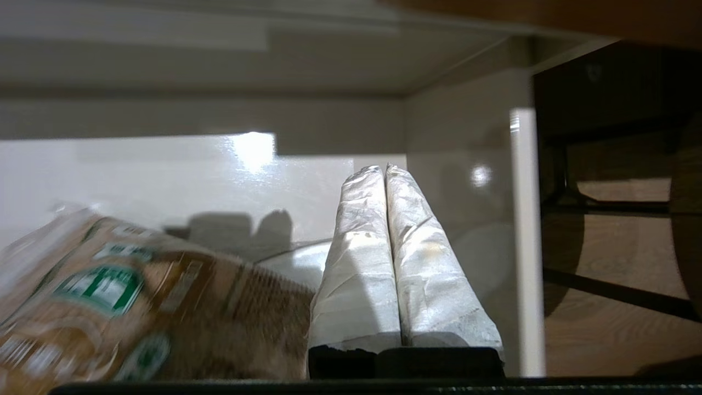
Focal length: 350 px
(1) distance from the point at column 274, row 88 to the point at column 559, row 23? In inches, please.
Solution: Approximately 8.1 inches.
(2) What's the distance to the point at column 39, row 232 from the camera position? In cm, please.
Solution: About 25.3 centimeters.
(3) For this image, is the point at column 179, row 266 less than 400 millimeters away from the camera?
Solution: yes
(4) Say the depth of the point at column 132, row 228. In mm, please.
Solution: It's 247 millimeters away.
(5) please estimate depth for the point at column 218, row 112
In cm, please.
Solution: Roughly 29.3 centimeters.
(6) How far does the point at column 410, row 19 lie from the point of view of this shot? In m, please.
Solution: It's 0.151 meters away.
